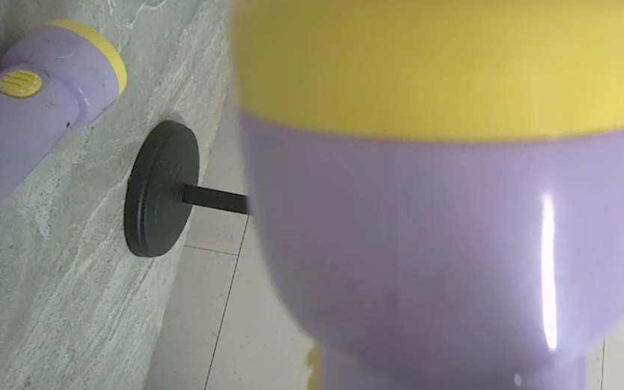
1. How far off is the point at (x=333, y=362) from the point at (x=209, y=343) in centimeters?
60.4 cm
2. For the point at (x=157, y=176) and the point at (x=333, y=362), whose distance to the camera is larger?
the point at (x=157, y=176)
3. From where the camera stands, is the point at (x=296, y=297) or the point at (x=44, y=341) closer?
the point at (x=296, y=297)
